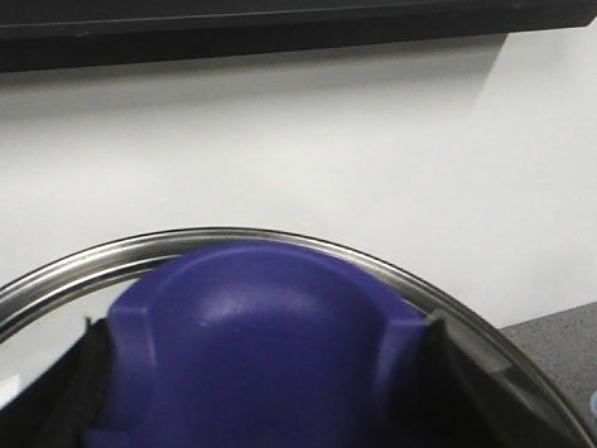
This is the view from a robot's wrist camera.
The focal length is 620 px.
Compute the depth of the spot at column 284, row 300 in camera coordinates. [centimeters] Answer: Approx. 11.7 centimeters
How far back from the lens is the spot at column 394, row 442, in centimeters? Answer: Approx. 10.2 centimeters
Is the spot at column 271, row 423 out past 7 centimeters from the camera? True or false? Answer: True
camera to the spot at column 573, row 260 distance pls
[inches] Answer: Approx. 24.3 inches
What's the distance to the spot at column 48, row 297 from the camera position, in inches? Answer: Approx. 6.6 inches
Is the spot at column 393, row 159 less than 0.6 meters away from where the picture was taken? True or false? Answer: True
